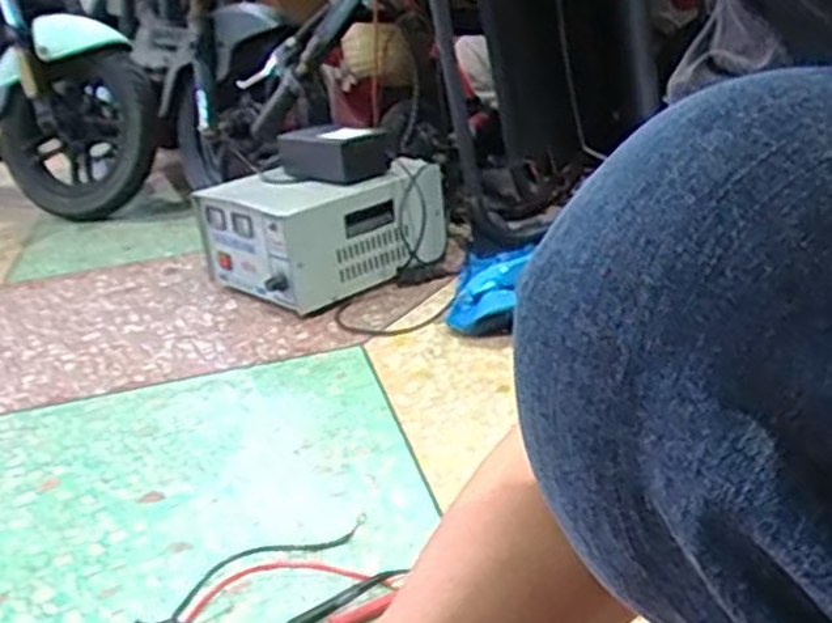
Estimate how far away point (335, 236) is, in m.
1.193
